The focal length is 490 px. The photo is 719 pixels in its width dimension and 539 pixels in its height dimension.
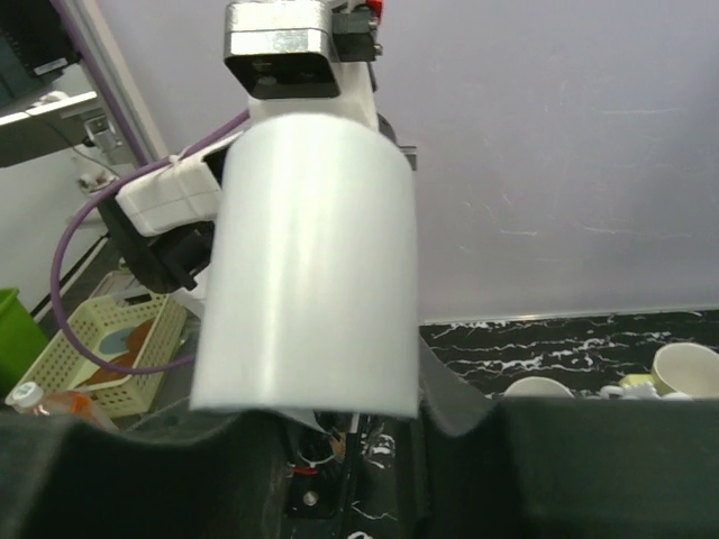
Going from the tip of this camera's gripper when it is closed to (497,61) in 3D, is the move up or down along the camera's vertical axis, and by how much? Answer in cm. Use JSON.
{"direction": "up", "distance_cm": 29.1}

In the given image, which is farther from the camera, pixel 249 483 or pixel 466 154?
pixel 466 154

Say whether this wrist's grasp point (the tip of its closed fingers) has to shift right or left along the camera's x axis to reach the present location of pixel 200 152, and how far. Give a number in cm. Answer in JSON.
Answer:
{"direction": "left", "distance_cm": 12.8}

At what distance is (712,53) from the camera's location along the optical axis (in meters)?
0.586

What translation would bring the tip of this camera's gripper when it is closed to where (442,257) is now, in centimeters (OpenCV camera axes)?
(14.6, -3.9, 68.8)

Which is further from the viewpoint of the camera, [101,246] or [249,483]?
[101,246]

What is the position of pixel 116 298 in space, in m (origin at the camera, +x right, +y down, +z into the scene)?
(-0.542, 0.064, 1.098)

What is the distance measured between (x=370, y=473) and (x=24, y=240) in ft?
8.404

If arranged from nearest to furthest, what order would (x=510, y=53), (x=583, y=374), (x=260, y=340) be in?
(x=260, y=340) → (x=510, y=53) → (x=583, y=374)

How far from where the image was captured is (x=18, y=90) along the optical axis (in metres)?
2.555

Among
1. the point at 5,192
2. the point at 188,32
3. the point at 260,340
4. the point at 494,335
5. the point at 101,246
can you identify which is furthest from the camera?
the point at 101,246

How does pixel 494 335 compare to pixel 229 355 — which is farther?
pixel 494 335

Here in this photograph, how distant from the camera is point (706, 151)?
0.660 meters

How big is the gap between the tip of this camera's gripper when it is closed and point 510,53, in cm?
59.2

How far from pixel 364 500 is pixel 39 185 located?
273.4 cm

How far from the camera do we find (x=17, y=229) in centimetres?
248.1

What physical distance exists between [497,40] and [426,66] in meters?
0.094

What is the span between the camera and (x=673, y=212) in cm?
72.4

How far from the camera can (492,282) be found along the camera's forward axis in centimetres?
85.4

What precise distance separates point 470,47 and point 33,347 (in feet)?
7.527

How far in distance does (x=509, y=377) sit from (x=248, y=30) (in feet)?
2.173

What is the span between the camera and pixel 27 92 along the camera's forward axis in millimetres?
2604

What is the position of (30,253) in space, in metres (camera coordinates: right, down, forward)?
(-1.695, -0.083, 2.546)

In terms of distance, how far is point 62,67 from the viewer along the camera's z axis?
81.8 centimetres

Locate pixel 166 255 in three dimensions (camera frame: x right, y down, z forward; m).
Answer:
(-0.204, -0.015, 0.523)

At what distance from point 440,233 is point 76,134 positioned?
698 mm

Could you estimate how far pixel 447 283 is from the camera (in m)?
0.870
